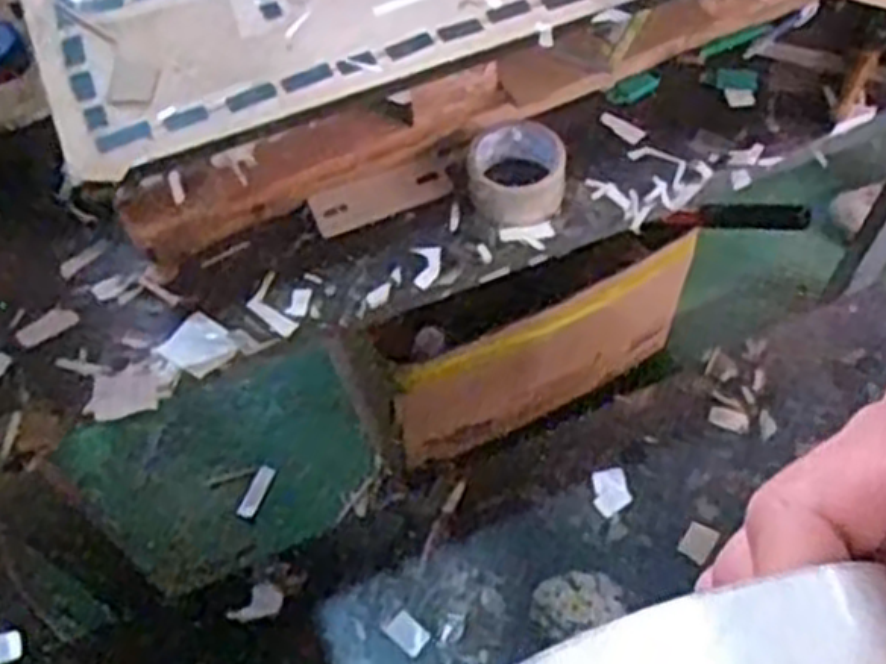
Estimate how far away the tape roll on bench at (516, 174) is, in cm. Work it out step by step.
Edges: (516, 122), (516, 227)
Real span ≈ 10.1 cm
Apparent span = 227 - 122 = 105 px
Focal length ≈ 1100 px
Depth = focal length * real span / apparent span = 1100 * 10.1 / 105 = 105.8 cm
